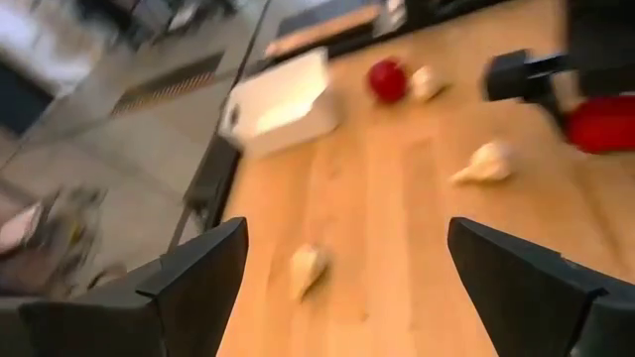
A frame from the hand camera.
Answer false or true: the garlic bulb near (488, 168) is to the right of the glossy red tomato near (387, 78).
true
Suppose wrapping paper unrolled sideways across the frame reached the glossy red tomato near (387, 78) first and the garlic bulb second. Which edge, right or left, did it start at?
left
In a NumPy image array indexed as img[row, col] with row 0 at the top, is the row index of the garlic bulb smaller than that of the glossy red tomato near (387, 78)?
no
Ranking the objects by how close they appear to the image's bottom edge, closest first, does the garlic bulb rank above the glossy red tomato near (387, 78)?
yes
